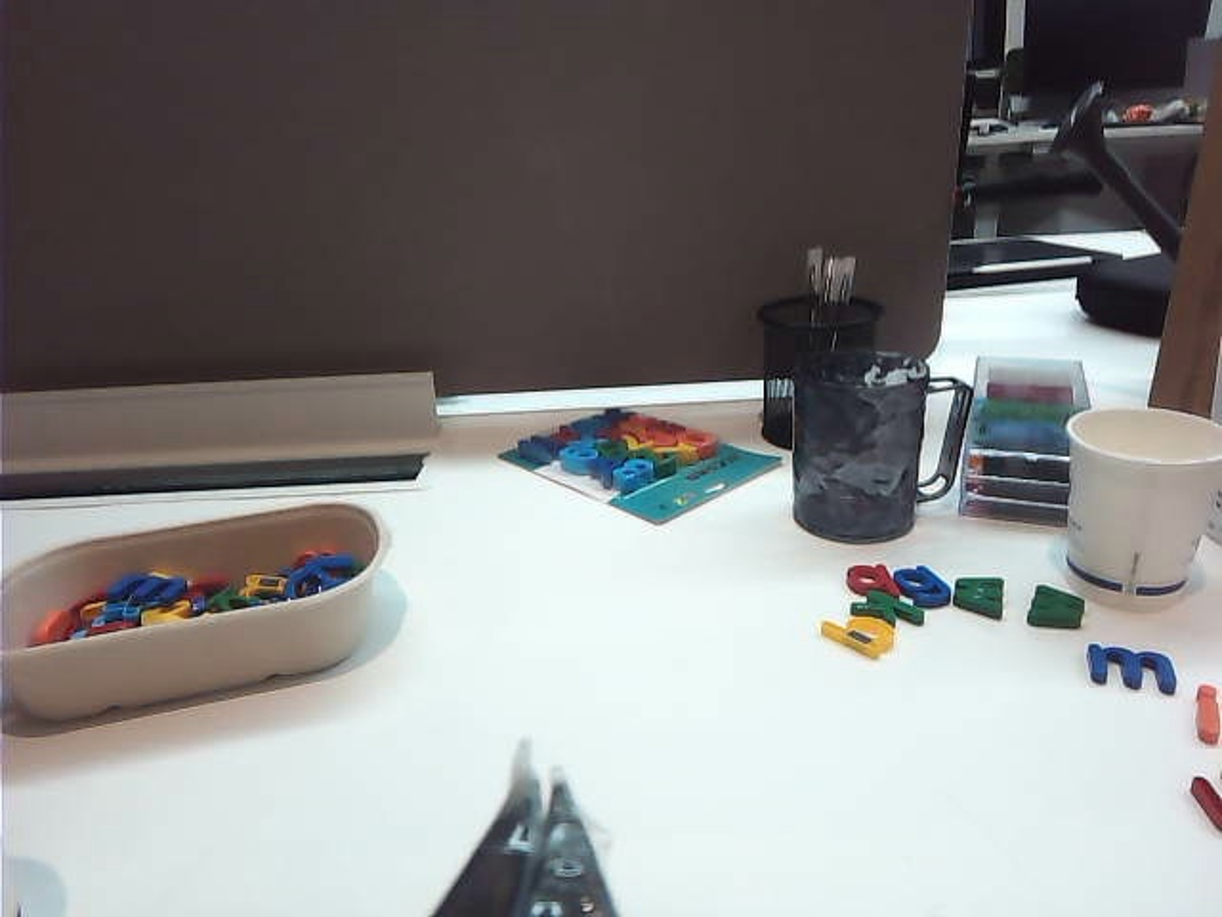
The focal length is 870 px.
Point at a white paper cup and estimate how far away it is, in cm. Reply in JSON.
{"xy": [1142, 463], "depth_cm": 39.2}
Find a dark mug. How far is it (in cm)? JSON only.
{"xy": [860, 400], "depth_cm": 47.0}
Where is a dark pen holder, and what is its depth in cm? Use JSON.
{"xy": [799, 325], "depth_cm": 61.1}
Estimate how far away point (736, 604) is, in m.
0.452
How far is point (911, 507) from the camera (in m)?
0.509
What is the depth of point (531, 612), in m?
0.456
